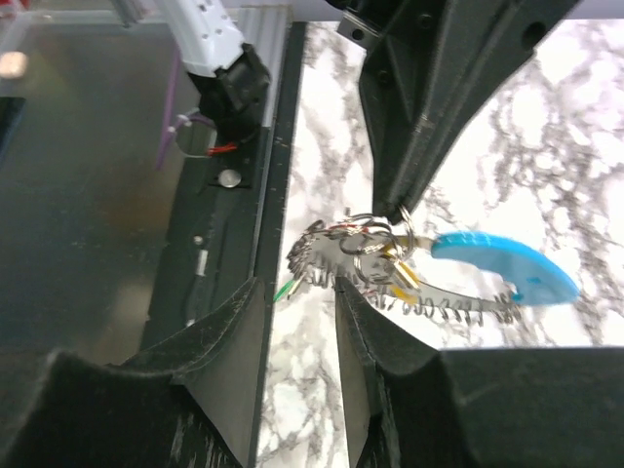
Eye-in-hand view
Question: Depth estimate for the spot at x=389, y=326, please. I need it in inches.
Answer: Close to 3.8 inches.

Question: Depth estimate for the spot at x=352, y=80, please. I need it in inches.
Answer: Close to 24.6 inches.

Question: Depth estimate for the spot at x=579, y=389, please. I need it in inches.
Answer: Close to 1.3 inches.

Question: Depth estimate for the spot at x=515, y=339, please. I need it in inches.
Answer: Close to 17.5 inches.

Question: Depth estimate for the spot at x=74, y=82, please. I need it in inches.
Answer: Close to 26.3 inches.

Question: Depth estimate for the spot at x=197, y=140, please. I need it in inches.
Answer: Close to 23.4 inches.

